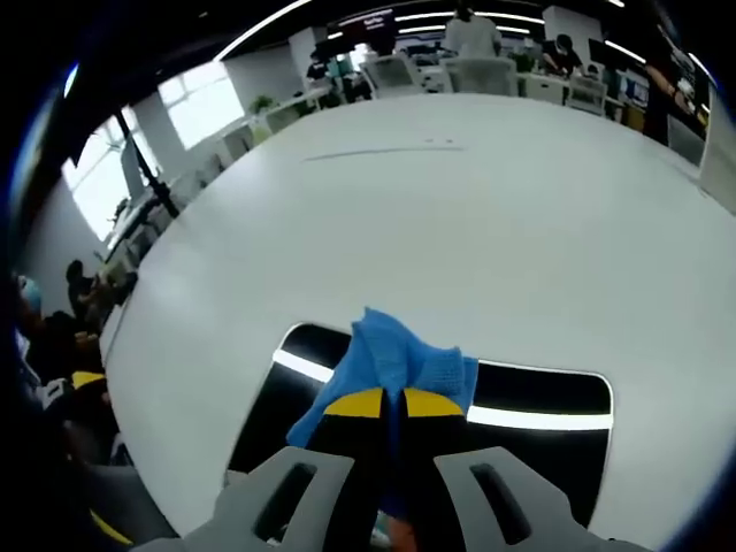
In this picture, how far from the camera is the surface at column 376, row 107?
It's roughly 65.0 centimetres from the lens.

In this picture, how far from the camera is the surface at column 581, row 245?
It's roughly 16.5 centimetres from the lens.

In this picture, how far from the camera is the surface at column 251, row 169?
It's roughly 51.2 centimetres from the lens.

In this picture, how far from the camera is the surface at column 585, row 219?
It's roughly 18.3 centimetres from the lens.

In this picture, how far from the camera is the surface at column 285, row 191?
It's roughly 34.5 centimetres from the lens.

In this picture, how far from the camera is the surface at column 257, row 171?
It's roughly 47.7 centimetres from the lens.

